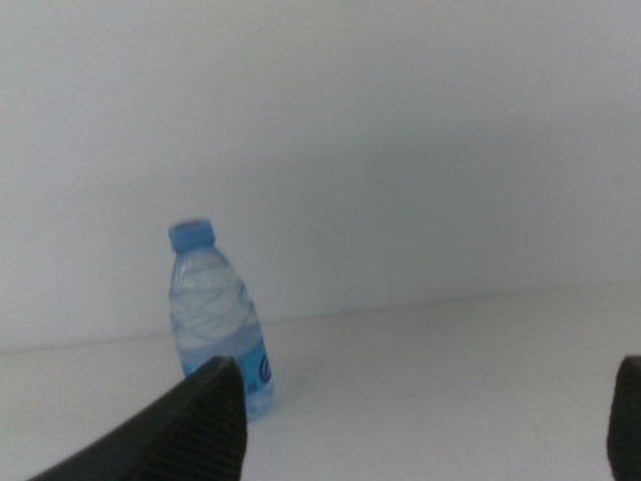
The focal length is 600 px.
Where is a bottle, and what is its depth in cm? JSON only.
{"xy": [217, 321], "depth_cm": 46.4}
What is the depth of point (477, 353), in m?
0.543
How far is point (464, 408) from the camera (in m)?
0.467
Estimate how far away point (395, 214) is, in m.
0.626
